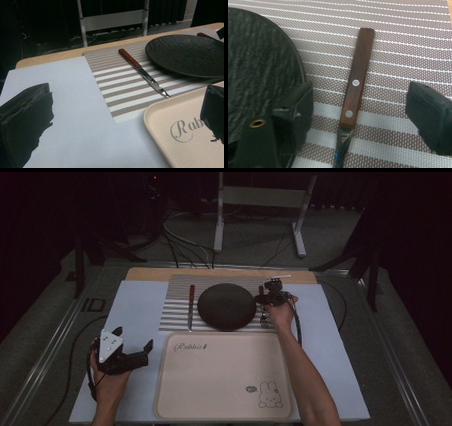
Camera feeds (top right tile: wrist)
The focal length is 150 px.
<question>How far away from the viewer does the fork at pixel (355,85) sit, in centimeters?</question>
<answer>Roughly 13 centimeters from the viewpoint.</answer>
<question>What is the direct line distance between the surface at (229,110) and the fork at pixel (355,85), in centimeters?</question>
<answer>It comes to 11 centimeters.</answer>
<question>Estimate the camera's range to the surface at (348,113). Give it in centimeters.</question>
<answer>12 centimeters.</answer>
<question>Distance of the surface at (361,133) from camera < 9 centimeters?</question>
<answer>no</answer>
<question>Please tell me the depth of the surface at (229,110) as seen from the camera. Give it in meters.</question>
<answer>Somewhere near 0.13 meters.</answer>
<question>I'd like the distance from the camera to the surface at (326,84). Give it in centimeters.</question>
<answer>14 centimeters or so.</answer>
